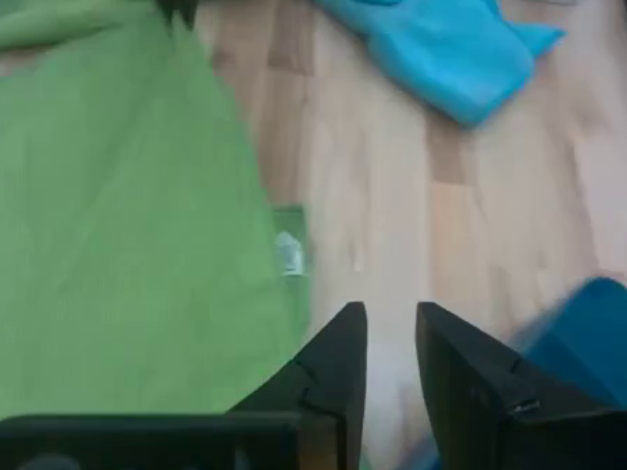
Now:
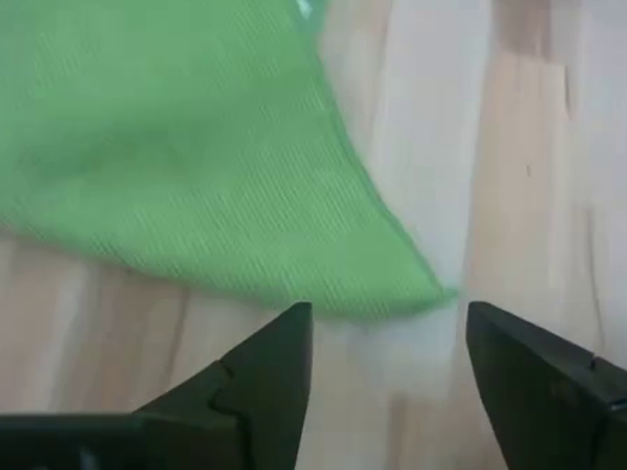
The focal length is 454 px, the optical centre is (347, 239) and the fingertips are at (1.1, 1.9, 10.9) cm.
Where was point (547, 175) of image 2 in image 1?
[472, 252]
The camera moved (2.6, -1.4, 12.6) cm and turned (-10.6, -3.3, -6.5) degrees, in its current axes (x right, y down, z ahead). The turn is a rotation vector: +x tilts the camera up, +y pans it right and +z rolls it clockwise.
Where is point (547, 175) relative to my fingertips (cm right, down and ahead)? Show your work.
In image 1: (472, 252)
Lens distortion: small
Corrected for the turn = (472, 252) rotated by (10.6, 3.3, 6.5) degrees = (504, 183)
Shift in x = 504 - 547 = -43 px
Pixels from centre = 504 - 347 = 157 px
Depth = (focal length * move right - pixels from centre * move ahead) / shift = (454 * 2.6 - 157 * 12.6) / (-43) = (1180.4 - 1978.2) / (-43) = -797.8 / (-43) = 18.6 cm
Right of the camera = (x - centre x) * depth / focal length = (547 - 347) * 18.6 / 454 = 8.2 cm
Down from the camera = (y - centre y) * depth / focal length = (175 - 239) * 18.6 / 454 = -2.6 cm
Offset = (right, down, depth) - fingertips = (8.2, -2.6, 18.6) - (1.1, 1.9, 10.9) = (7.1, -4.5, 7.7) cm
Is that point where the fingertips would close? no
